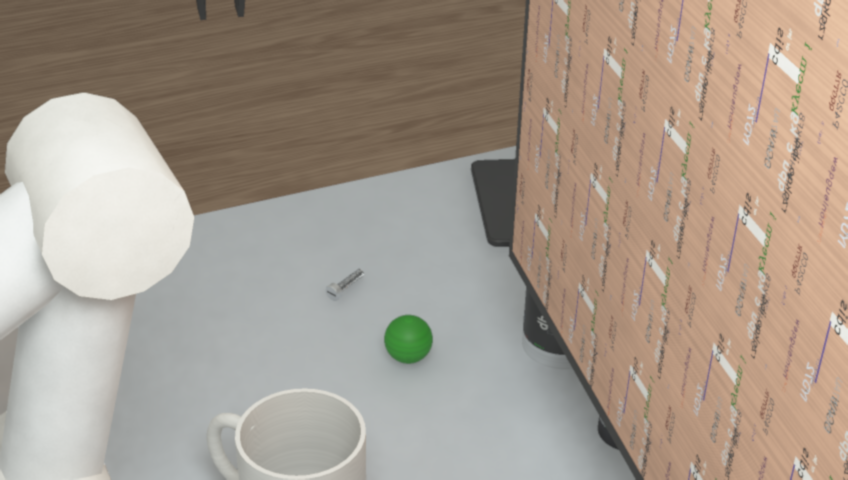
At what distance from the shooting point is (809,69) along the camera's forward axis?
1.736ft

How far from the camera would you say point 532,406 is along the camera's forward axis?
1011mm

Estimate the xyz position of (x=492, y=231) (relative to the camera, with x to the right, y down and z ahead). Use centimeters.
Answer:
(6.3, -0.8, 119.4)

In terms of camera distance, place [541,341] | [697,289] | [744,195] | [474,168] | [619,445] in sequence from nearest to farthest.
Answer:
[744,195] < [697,289] < [619,445] < [541,341] < [474,168]

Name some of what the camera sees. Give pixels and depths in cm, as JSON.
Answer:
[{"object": "ball", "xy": [408, 339], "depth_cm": 102.6}, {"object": "mug", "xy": [293, 438], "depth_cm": 90.2}]

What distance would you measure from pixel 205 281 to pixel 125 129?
1.668ft

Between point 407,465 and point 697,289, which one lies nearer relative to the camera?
point 697,289

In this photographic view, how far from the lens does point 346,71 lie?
320.6cm

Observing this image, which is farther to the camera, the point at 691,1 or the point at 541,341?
the point at 541,341

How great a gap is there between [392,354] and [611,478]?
0.203 m

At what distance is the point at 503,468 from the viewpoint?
0.955m

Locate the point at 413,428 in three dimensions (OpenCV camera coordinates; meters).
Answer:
(-0.008, 0.144, 0.989)

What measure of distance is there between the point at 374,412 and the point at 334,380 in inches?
1.95

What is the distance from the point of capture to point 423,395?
102.0 centimetres

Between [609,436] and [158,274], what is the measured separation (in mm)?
448

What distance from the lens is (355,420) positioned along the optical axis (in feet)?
2.838

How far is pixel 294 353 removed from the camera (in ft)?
3.475

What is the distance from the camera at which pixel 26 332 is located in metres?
0.662
